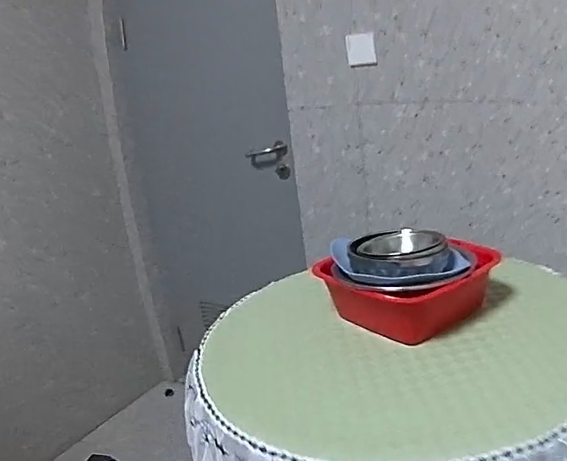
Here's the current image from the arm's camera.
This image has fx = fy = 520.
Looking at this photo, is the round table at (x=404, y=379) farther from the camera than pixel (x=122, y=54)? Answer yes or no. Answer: no
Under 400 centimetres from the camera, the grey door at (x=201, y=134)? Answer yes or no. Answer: yes
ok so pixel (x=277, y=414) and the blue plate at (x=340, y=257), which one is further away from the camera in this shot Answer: the blue plate at (x=340, y=257)
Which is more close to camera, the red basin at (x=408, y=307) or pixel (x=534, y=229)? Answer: the red basin at (x=408, y=307)
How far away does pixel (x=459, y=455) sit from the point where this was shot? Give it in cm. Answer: 43.6 centimetres
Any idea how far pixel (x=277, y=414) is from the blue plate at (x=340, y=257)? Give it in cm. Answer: 24.9 centimetres
